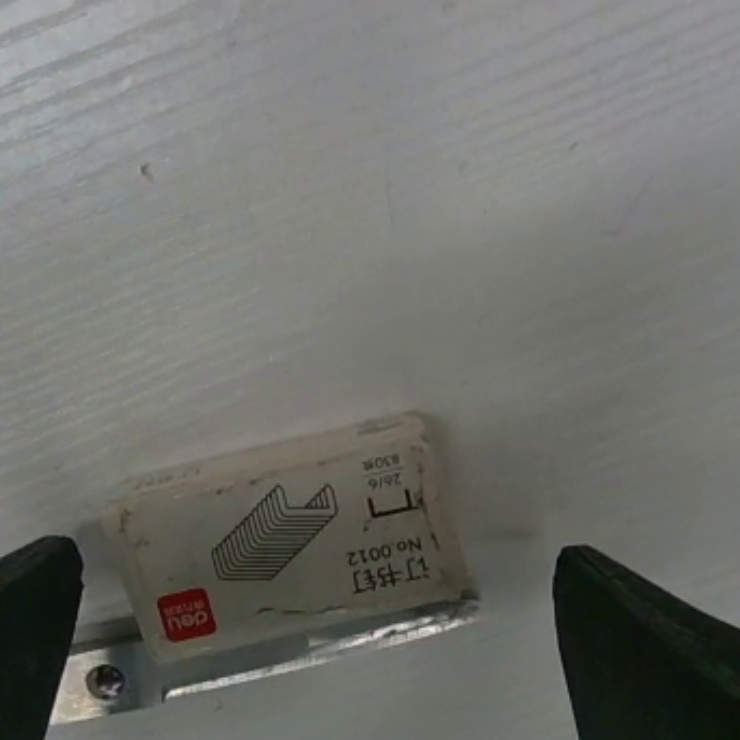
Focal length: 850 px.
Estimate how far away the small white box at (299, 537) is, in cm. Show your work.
Physical size ≈ 5.4 cm
Edges: (123, 579), (445, 504)
Size in the image = √((445 − 123)² + (579 − 504)²) = 331 px
Depth = focal length × physical size ÷ size in the image = 850 × 5.4 ÷ 331 = 13.9 cm
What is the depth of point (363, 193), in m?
0.137
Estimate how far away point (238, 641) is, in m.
0.143
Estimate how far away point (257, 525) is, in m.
0.138
